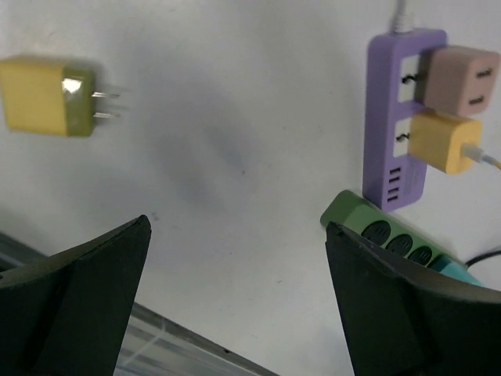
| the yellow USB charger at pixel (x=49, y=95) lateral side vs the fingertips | left |
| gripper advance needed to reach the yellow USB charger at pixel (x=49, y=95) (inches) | 2.7 |
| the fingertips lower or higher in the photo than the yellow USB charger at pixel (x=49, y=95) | lower |
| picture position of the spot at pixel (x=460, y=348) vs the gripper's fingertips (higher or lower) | lower |
